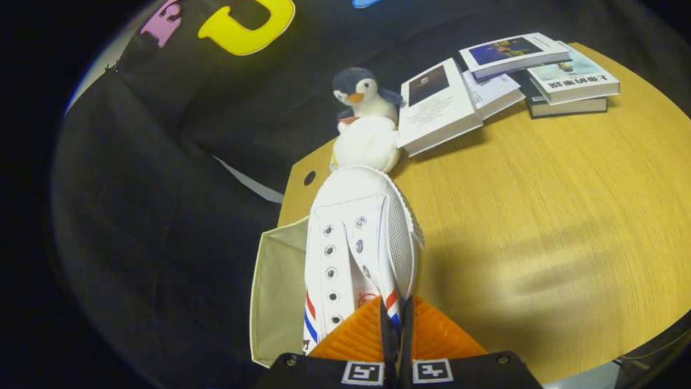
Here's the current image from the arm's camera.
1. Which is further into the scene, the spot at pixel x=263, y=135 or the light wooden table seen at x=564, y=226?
spot at pixel x=263, y=135
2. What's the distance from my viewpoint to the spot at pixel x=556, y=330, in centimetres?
15.2
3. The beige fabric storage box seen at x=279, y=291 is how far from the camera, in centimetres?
37.4
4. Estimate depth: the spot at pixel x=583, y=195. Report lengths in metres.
0.201
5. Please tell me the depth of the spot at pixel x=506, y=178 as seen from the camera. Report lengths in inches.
12.2
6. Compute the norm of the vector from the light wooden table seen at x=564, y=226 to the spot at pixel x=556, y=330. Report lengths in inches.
6.4
